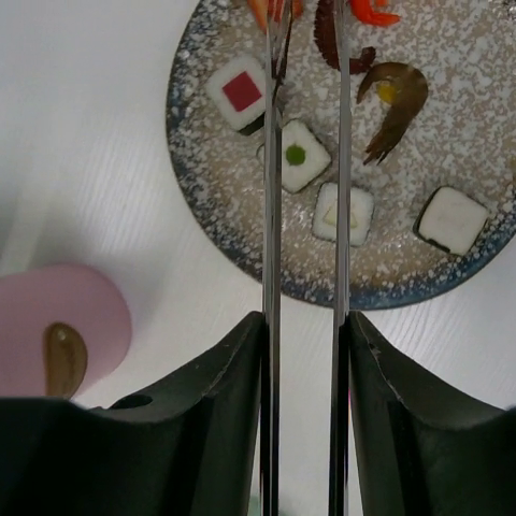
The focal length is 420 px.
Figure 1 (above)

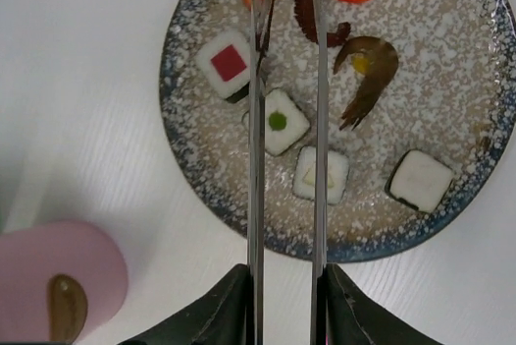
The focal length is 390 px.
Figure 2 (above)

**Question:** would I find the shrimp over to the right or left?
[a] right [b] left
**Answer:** a

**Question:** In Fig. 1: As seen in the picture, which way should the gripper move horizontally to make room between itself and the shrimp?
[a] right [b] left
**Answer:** b

